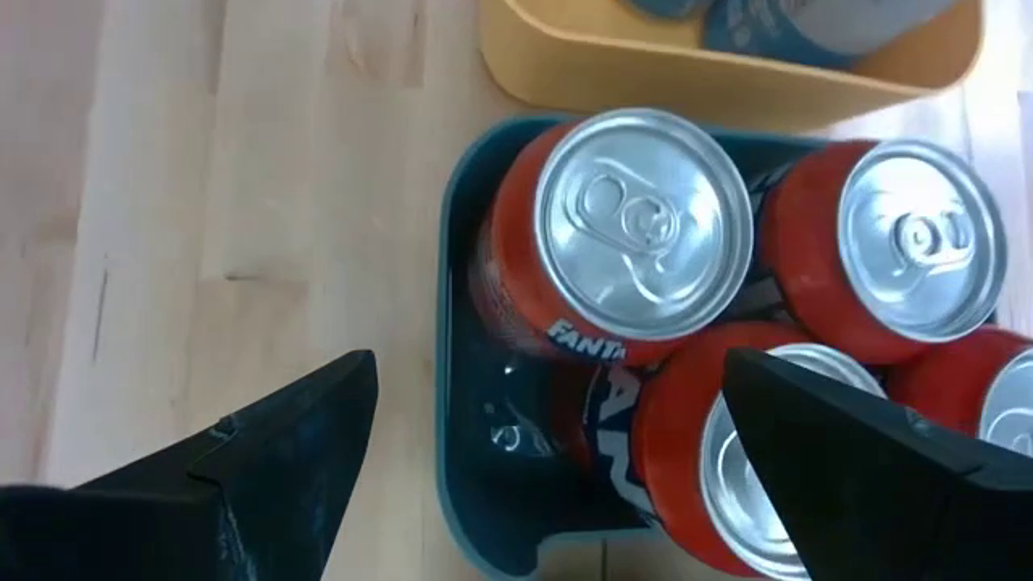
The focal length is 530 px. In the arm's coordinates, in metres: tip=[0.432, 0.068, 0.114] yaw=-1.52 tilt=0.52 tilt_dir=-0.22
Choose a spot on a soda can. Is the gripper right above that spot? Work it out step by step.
Soda can: pixel (610, 260)
Going straight down, the gripper lands at: (497, 369)
Offset right in the image ≈ 0.012 m
Offset up in the image ≈ 0.026 m
Image right, in the arm's axes = (cos(yaw), sin(yaw)) = (cos(-1.52), sin(-1.52)) = (0.051, -0.999)
Image up, in the arm's axes = (-sin(yaw), cos(yaw)) = (0.999, 0.051)
Move = offset right * image right + offset up * image up = 0.012 * (0.051, -0.999) + 0.026 * (0.999, 0.051) = (0.027, -0.011) m
New position = tip + move = (0.432, 0.068) + (0.027, -0.011) = (0.459, 0.057) m
Distance to move = sqrt(0.027^2 + (-0.011)^2) = 0.029 m
Lined up (within 0.02 m)? 0.029 >= 0.02, so no
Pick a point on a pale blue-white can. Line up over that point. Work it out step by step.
Pale blue-white can: pixel (819, 33)
Going straight down, the gripper lands at: (497, 369)
Offset right in the image ≈ 0.122 m
Offset up in the image ≈ 0.135 m
Image right, in the arm's axes = (cos(yaw), sin(yaw)) = (cos(-1.52), sin(-1.52)) = (0.051, -0.999)
Image up, in the arm's axes = (-sin(yaw), cos(yaw)) = (0.999, 0.051)
Move = offset right * image right + offset up * image up = 0.122 * (0.051, -0.999) + 0.135 * (0.999, 0.051) = (0.141, -0.115) m
New position = tip + move = (0.432, 0.068) + (0.141, -0.115) = (0.573, -0.047) m
Distance to move = sqrt(0.141^2 + (-0.115)^2) = 0.182 m
Lined up already (within 0.02 m)? 0.182 >= 0.02, so no
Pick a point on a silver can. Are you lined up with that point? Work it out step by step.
Silver can: pixel (744, 517)
Going straight down, the gripper lands at: (497, 369)
Offset right in the image ≈ 0.043 m
Offset up in the image ≈ -0.030 m
Image right, in the arm's axes = (cos(yaw), sin(yaw)) = (cos(-1.52), sin(-1.52)) = (0.051, -0.999)
Image up, in the arm's axes = (-sin(yaw), cos(yaw)) = (0.999, 0.051)
Move = offset right * image right + offset up * image up = 0.043 * (0.051, -0.999) + (-0.030) * (0.999, 0.051) = (-0.028, -0.044) m
New position = tip + move = (0.432, 0.068) + (-0.028, -0.044) = (0.404, 0.024) m
Distance to move = sqrt((-0.028)^2 + (-0.044)^2) = 0.052 m
Lined up (within 0.02 m)? 0.052 >= 0.02, so no
